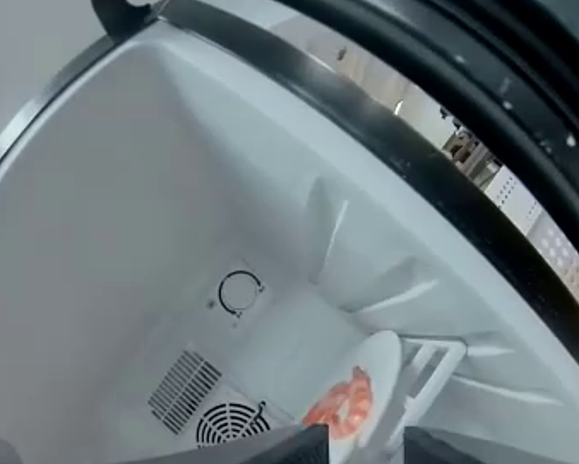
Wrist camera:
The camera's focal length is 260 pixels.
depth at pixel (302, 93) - 88mm
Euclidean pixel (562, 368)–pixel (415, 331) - 82mm
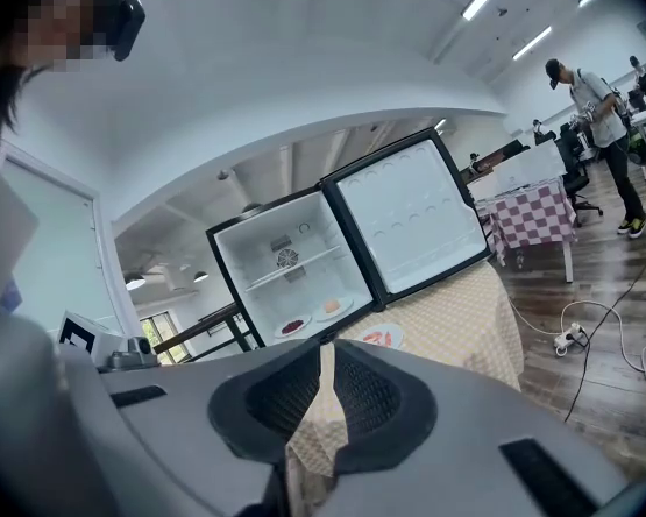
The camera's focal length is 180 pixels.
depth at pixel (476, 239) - 416mm
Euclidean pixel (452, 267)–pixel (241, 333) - 1355mm
